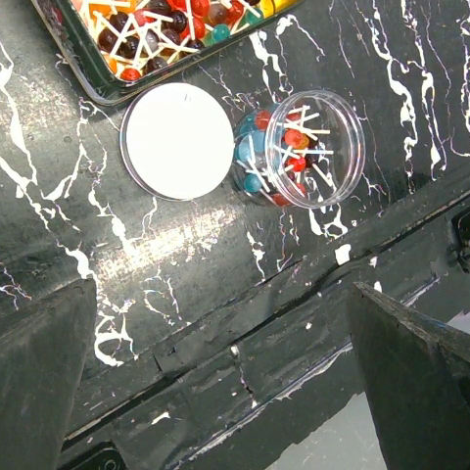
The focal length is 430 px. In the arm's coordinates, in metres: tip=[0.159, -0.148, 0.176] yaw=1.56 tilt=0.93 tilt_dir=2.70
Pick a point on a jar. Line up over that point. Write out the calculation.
Jar: pixel (299, 139)
Spot straight below the gripper: (105, 252)
Error right in the picture ≈ 0.141 m
Error up in the picture ≈ 0.085 m
Picture right, in the arm's axes = (cos(yaw), sin(yaw)) = (cos(1.56), sin(1.56)) = (0.011, 1.000)
Picture up, in the arm's axes = (-sin(yaw), cos(yaw)) = (-1.000, 0.011)
Move = error right × picture right + error up × picture up = 0.141 × (0.011, 1.000) + 0.085 × (-1.000, 0.011) = (-0.083, 0.142) m
New position = tip + move = (0.159, -0.148) + (-0.083, 0.142) = (0.076, -0.006) m
Distance to move = √((-0.083)² + 0.142²) = 0.164 m
Lined up already (within 0.02 m)? 0.164 ≥ 0.02, so no
